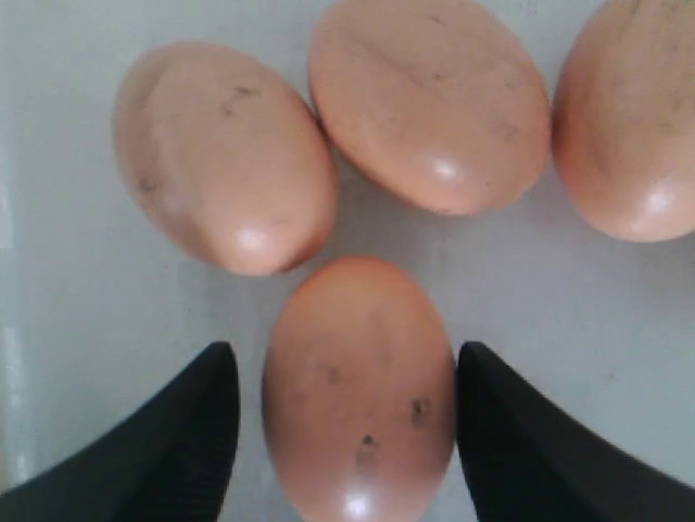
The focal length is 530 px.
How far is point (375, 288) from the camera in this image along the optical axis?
10.5cm

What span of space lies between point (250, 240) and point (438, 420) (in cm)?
4.9

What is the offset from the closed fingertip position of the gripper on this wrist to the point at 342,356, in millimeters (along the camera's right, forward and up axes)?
(0, -22, 10)

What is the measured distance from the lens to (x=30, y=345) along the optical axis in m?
0.152

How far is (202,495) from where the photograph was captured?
0.308 feet

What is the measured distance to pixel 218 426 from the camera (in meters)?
0.103

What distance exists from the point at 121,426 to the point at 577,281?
0.115 metres

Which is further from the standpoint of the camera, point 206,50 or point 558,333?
point 558,333

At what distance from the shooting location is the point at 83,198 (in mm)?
154

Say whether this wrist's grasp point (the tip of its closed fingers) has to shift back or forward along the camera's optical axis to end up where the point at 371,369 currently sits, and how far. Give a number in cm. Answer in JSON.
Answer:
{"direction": "back", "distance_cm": 2.3}

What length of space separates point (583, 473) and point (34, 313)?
0.474 feet

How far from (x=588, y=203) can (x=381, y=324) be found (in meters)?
0.051

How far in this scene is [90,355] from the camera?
0.151 metres

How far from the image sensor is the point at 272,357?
0.106 metres

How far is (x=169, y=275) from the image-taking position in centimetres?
15.1

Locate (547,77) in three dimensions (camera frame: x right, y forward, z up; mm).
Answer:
(56, 149, 44)

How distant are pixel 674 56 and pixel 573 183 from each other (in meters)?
0.029

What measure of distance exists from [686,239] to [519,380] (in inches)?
3.10

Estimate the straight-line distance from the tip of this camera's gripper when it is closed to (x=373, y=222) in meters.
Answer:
0.047

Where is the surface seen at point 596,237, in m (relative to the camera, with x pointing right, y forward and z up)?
(0.067, 0.144, 0.000)

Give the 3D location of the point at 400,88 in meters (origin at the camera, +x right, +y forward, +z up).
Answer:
(0.010, 0.103, 0.029)

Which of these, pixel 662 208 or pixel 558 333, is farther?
pixel 558 333

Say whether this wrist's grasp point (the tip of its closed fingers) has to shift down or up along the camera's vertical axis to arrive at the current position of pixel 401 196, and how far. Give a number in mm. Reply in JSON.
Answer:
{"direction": "up", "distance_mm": 41}

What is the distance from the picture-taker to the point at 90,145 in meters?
0.155

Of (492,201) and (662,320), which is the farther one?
(662,320)
